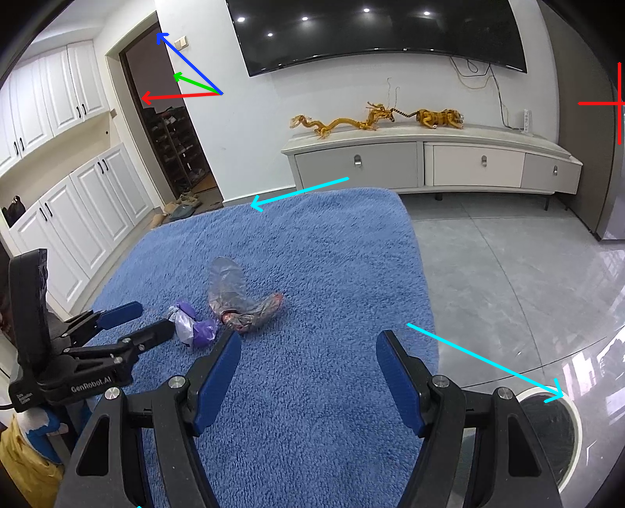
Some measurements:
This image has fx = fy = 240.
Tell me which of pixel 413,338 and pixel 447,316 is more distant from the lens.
pixel 447,316
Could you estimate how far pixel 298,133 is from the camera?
1163mm
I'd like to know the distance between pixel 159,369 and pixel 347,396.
200mm
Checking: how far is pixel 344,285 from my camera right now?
239mm
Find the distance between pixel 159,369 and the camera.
210mm
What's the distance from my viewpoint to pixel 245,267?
299mm
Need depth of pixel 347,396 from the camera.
159mm
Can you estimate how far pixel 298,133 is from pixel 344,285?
1211mm
